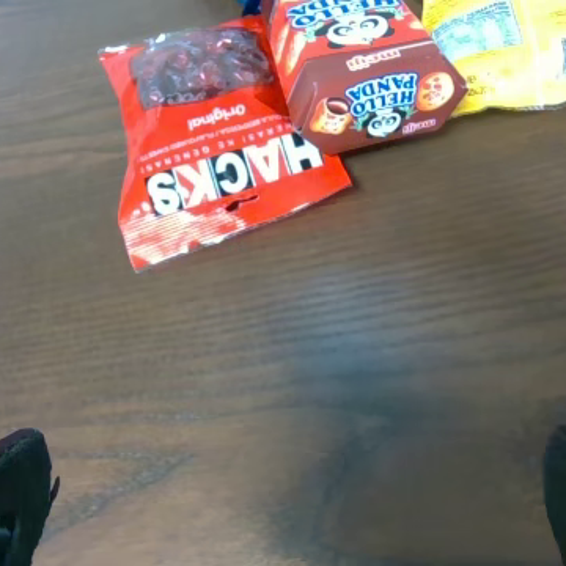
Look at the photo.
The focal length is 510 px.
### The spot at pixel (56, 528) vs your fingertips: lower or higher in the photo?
In the photo, the spot at pixel (56, 528) appears lower than the fingertips.

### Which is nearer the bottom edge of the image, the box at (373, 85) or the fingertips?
The fingertips are nearer the bottom of the image than the box at (373, 85).

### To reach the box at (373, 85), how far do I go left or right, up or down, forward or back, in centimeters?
Reaching the box means the fingers travel 3.7 cm right, 5.6 cm up and 17.8 cm forward.

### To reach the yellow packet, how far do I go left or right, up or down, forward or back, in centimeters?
Reaching the yellow packet means the fingers travel 12.8 cm right, 7.0 cm up and 21.6 cm forward.

